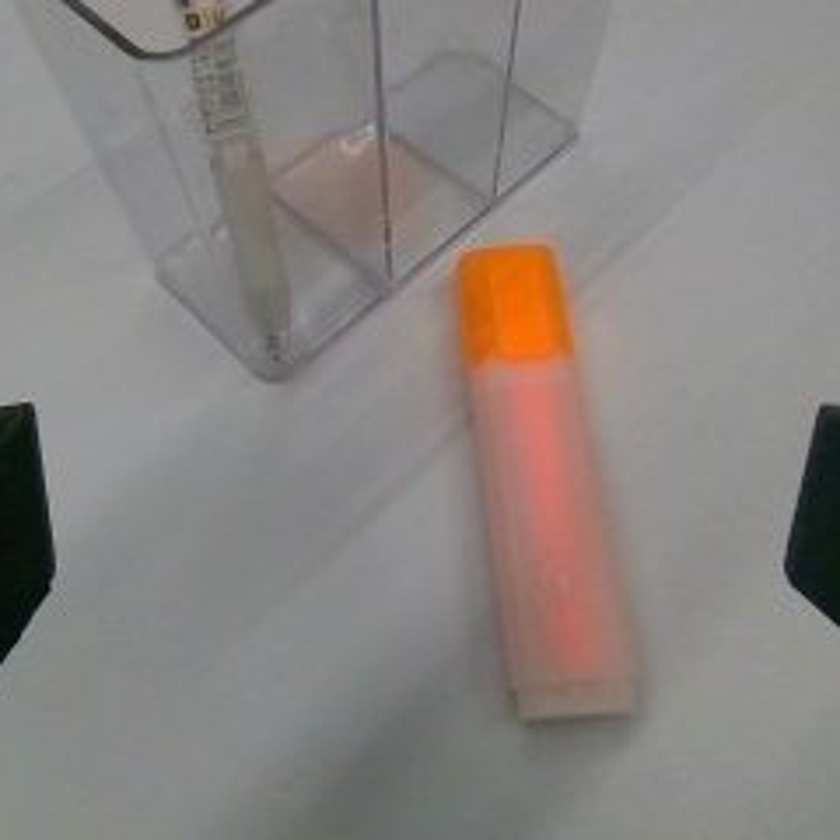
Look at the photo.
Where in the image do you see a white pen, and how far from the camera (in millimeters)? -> x=246, y=211, 147 mm
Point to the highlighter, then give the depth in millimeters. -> x=547, y=509, 166 mm
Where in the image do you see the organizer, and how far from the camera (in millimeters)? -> x=323, y=159, 151 mm
